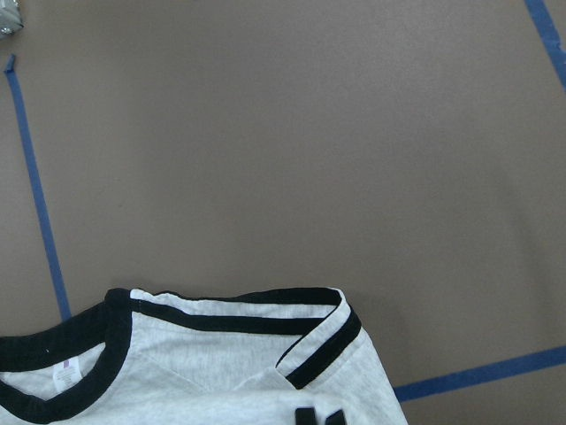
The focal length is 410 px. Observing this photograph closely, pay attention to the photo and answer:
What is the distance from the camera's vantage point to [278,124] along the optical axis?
0.979 feet

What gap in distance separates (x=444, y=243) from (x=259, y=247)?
0.408 ft

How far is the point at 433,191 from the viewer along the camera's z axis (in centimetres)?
26.8

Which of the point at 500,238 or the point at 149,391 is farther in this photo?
the point at 149,391

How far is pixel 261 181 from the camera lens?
0.297m

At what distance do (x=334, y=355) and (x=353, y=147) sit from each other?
0.137m

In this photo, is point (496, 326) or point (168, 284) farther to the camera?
point (168, 284)

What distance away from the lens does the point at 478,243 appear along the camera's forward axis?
258mm

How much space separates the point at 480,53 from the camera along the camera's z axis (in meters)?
0.267

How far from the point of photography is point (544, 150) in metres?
0.253

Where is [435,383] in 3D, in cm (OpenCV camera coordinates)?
(9.5, 10.9, 25.7)

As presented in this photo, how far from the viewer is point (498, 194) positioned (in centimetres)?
25.8

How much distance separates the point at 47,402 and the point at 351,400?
9.82 inches

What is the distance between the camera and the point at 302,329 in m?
0.274

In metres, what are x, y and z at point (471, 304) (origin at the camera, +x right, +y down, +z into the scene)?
(0.118, 0.058, 0.256)

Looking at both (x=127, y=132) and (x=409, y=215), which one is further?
(x=127, y=132)

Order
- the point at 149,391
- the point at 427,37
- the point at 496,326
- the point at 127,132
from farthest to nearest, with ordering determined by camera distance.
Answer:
the point at 127,132 > the point at 149,391 > the point at 427,37 > the point at 496,326

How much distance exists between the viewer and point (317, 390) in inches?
9.82

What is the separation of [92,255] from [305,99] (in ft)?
0.685

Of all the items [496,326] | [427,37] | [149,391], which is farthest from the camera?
[149,391]

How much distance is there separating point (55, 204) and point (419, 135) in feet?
0.968

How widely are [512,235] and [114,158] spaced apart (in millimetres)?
295

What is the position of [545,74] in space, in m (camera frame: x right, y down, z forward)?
(0.164, -0.086, 0.256)
